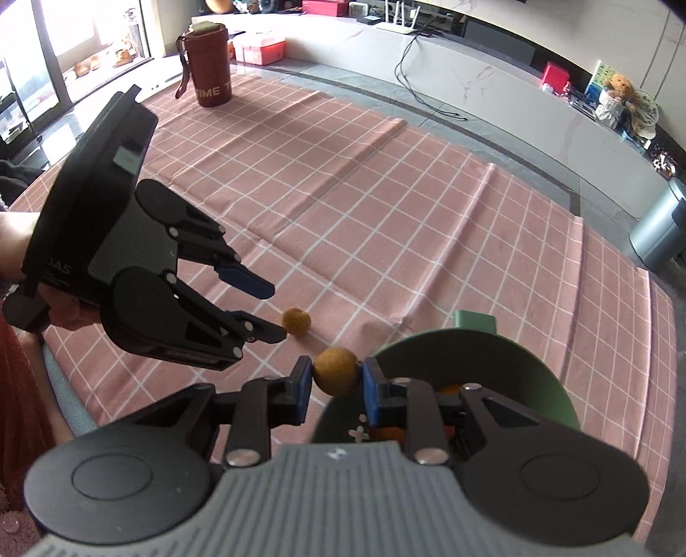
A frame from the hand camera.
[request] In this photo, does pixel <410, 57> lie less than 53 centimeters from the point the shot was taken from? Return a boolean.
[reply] False
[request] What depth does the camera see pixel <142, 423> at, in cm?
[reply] 6.4 centimeters.
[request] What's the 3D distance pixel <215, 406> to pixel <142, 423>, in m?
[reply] 0.025 meters.
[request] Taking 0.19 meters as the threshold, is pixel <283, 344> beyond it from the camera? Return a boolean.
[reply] True
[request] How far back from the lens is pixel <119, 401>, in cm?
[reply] 23.0 centimeters.
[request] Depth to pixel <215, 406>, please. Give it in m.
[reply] 0.087 meters.
